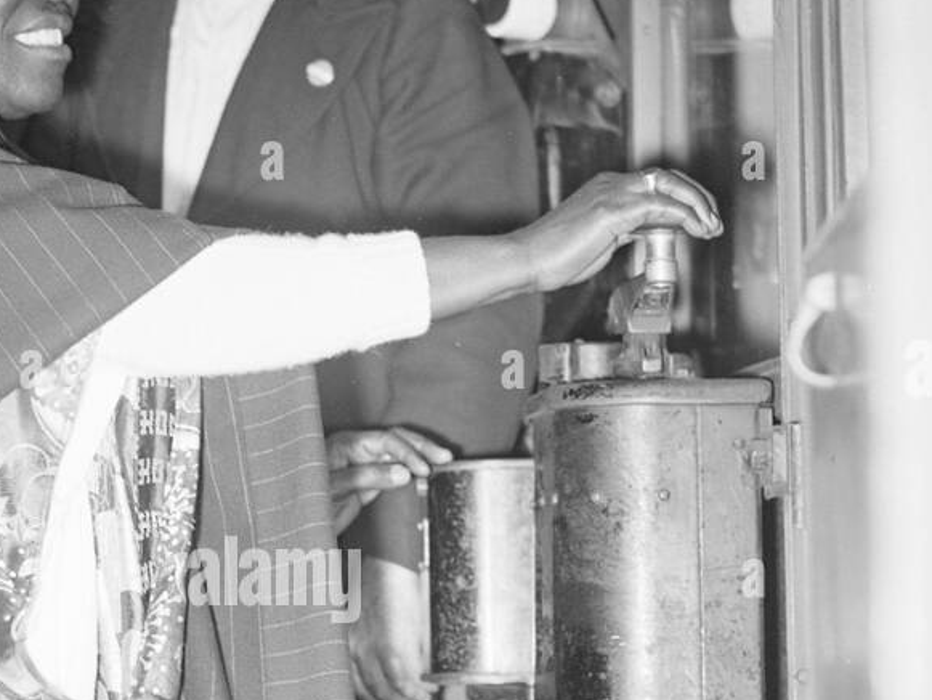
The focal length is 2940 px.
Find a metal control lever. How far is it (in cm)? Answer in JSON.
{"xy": [648, 307], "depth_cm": 253.9}
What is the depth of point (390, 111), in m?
3.20
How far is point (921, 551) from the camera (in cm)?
211.4
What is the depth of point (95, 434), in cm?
244.2
